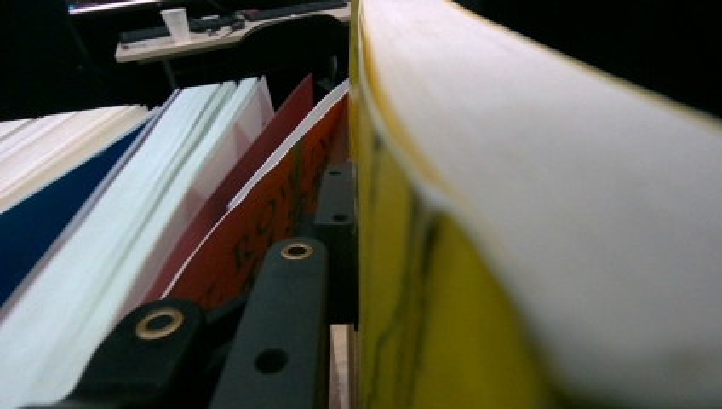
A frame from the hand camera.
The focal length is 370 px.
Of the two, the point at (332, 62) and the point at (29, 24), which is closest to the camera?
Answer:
Looks like the point at (29, 24).
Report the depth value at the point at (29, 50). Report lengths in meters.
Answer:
1.18 m, roughly.
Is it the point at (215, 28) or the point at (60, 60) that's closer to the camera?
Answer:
The closer one is the point at (60, 60).
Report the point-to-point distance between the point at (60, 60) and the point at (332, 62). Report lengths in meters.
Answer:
approx 1.03 m
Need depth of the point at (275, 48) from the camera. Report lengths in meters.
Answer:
Approximately 1.39 m.
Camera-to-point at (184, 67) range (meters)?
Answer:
Maybe 1.52 m.
